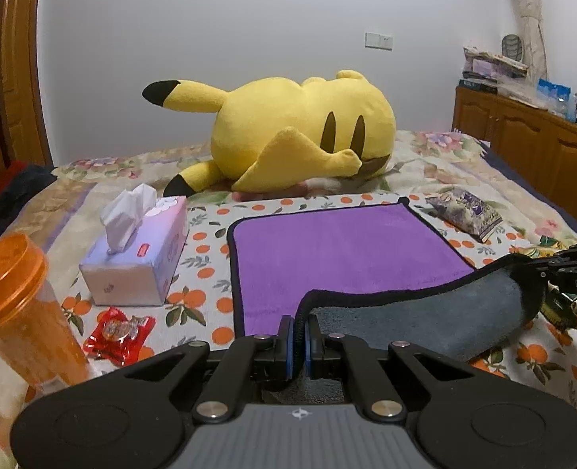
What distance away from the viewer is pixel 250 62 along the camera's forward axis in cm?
136.6

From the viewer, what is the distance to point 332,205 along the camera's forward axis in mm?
486

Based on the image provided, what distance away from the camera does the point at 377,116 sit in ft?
1.776

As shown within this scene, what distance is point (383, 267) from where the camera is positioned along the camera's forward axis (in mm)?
334

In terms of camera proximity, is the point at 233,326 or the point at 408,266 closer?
the point at 233,326

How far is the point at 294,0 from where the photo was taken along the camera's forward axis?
1209 mm

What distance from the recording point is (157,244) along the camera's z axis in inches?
11.16

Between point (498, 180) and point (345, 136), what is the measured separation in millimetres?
511

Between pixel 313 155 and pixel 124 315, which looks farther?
pixel 313 155

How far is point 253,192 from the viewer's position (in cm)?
55.2

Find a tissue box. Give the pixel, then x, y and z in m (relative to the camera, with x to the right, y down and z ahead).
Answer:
[136, 253], at (-0.151, 0.016, 0.266)

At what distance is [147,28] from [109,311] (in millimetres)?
1576

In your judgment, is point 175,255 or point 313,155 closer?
point 175,255

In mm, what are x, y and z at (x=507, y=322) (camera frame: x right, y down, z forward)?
(198, 77, 204)

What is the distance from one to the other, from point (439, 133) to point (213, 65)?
1149mm

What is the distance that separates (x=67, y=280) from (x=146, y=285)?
6.15 inches

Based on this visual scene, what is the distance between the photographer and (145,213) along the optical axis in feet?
1.093

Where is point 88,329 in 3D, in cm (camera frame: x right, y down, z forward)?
(-21.0, 9.4, 24.4)

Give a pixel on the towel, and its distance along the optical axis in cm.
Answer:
(338,249), 36.6 cm
